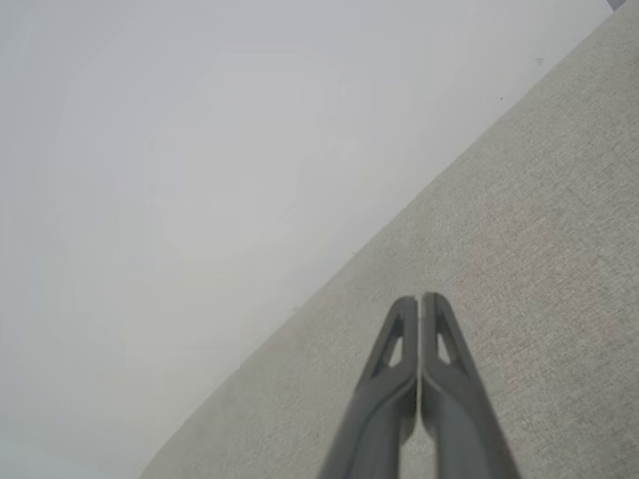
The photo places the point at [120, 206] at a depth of 68.0 cm.
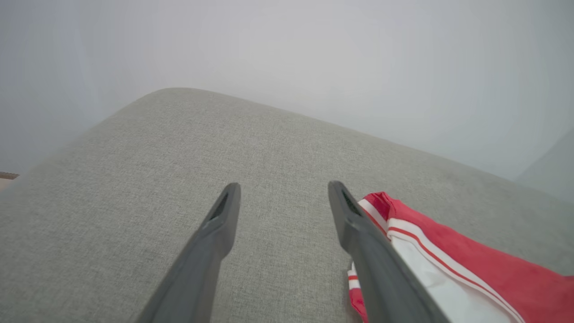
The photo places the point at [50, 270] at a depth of 15.6 cm.
